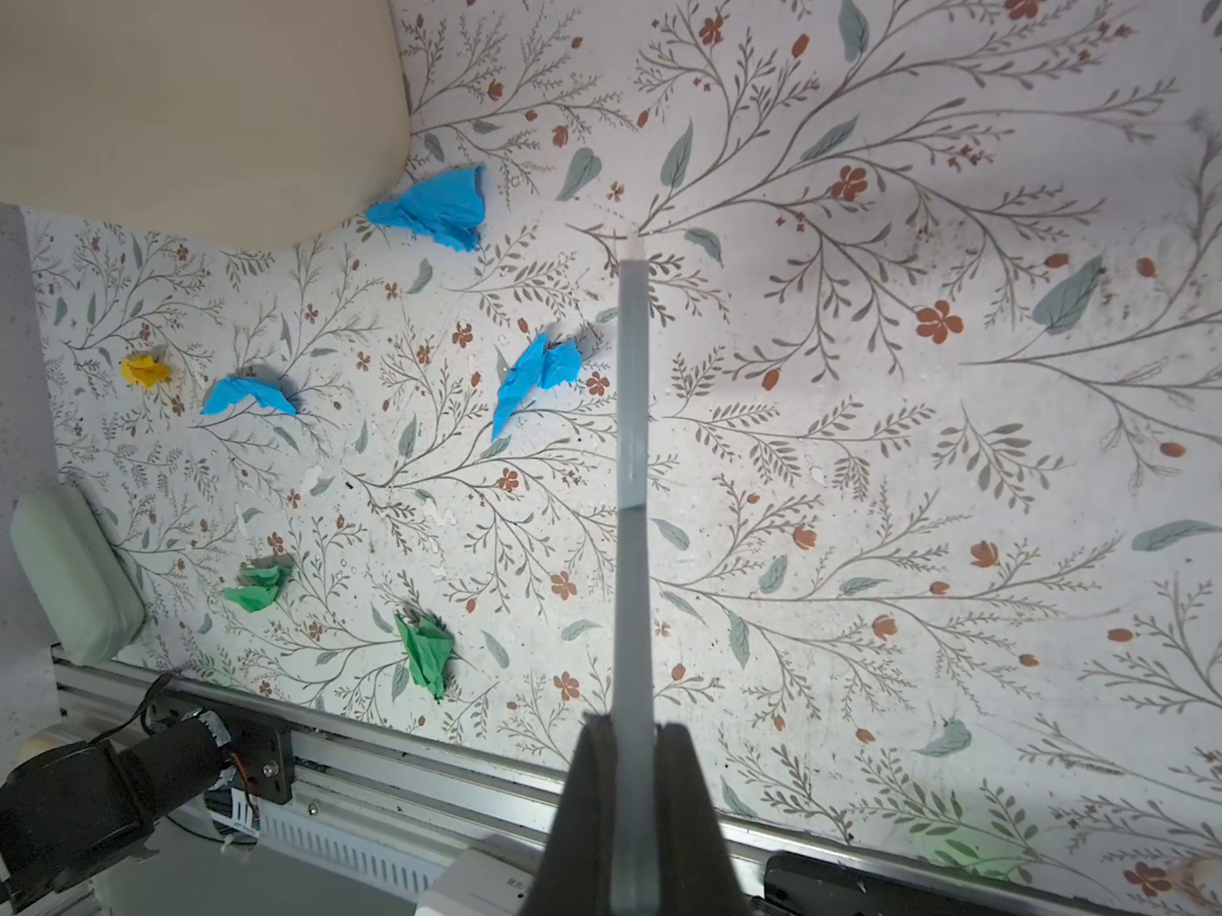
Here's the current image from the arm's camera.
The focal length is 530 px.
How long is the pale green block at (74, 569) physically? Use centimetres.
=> 17.7
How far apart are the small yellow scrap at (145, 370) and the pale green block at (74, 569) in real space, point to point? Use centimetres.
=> 20.7
